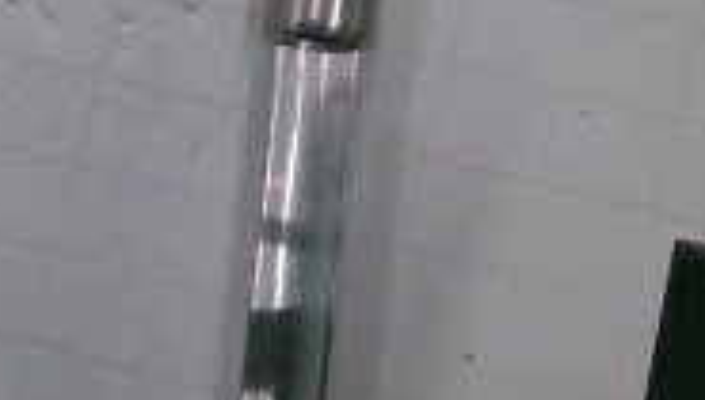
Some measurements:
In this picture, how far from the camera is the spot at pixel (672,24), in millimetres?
187 millimetres
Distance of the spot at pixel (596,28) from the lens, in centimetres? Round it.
19 centimetres
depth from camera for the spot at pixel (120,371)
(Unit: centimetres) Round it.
17 centimetres
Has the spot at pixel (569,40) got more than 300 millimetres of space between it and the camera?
No
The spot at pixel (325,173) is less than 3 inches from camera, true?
No
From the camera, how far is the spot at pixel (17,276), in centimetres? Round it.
17 centimetres
